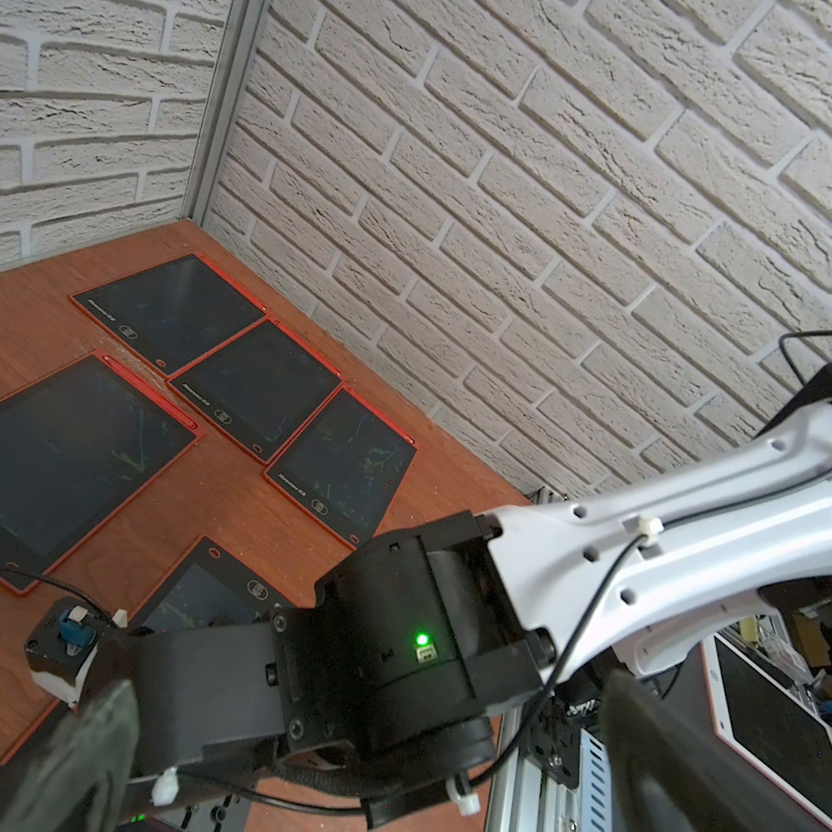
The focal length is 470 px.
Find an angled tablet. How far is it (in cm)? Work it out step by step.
Position in the image: (259, 385)
Edges: (219, 349), (304, 421)
Size in pixels = sqrt((304 - 219)^2 + (421 - 349)^2) = 111 px
Actual size ≈ 13.8 cm
Distance = focal length * actual size / size in pixels = 470 * 13.8 / 111 = 58.4 cm
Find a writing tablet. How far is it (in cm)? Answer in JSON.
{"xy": [20, 478], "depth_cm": 39.6}
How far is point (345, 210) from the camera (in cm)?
67.4
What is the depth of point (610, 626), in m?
0.181
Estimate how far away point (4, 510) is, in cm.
37.6
